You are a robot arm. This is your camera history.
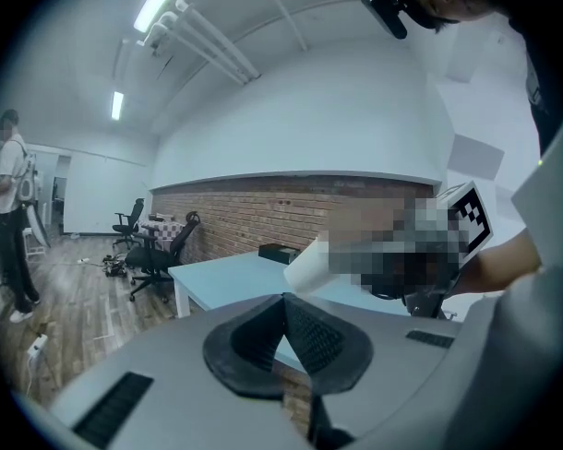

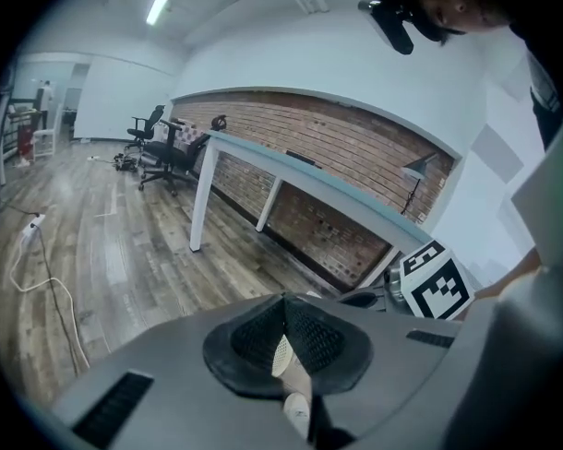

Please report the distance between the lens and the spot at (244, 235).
130.9 cm.
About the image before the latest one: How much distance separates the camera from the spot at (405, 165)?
It's 65.2 cm away.
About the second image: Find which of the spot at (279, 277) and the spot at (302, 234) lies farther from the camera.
Probably the spot at (302, 234).
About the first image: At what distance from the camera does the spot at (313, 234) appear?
About 105.8 cm.
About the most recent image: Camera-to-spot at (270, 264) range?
Estimated at 110.1 cm.
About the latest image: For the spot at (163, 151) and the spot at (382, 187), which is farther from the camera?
My answer is the spot at (163, 151).
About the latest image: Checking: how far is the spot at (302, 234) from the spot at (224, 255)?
About 69.7 cm.
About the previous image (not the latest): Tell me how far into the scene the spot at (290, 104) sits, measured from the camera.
Roughly 104.7 cm.
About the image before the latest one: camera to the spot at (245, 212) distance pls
Depth: 139.4 cm.
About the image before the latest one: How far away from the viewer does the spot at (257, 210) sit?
It's 132.4 cm away.
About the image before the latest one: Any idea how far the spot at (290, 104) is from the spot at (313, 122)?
It comes to 35.4 cm.
